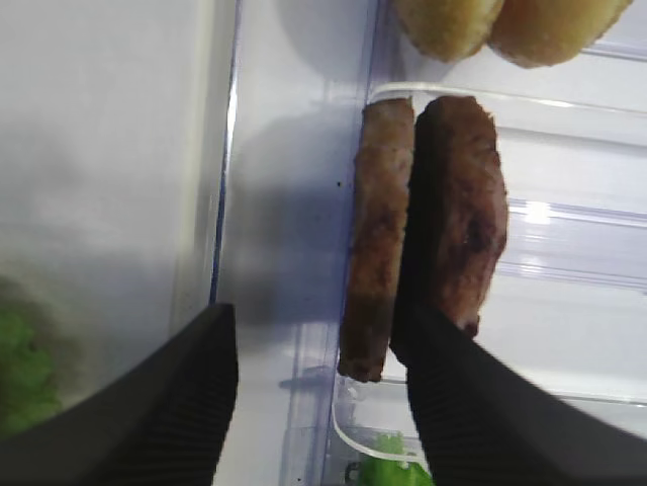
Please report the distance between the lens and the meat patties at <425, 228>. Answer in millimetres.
139 millimeters
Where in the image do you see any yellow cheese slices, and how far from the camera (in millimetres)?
not in this picture
